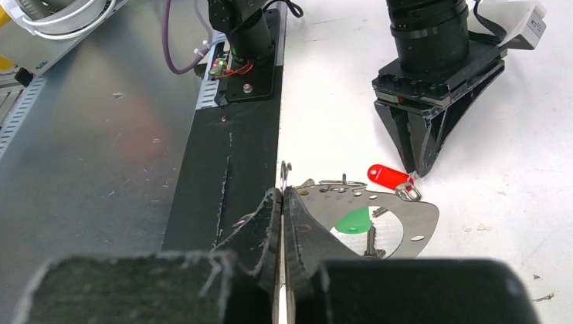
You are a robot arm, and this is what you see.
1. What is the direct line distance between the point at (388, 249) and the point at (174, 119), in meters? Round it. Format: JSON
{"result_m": 0.34}
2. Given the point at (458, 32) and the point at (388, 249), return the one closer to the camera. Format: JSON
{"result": "point at (458, 32)"}
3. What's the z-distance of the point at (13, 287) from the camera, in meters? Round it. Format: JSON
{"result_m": 0.39}
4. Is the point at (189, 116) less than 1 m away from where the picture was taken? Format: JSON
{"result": true}
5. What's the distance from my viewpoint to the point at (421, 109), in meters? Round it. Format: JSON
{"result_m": 0.27}
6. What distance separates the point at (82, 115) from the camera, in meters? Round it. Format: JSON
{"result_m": 0.53}
